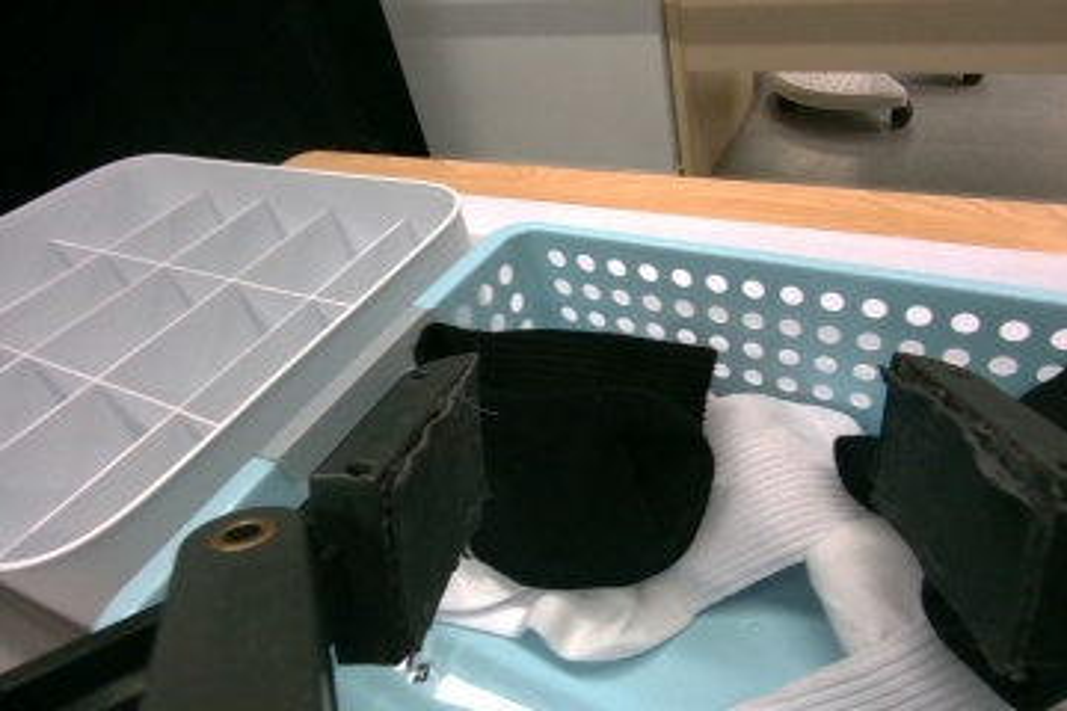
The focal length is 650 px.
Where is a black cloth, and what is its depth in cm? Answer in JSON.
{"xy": [600, 466], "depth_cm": 19.6}
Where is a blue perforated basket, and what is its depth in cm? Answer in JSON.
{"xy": [804, 321], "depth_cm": 24.7}
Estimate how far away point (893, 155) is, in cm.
161.1
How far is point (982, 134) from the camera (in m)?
1.627
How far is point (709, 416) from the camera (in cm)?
24.6
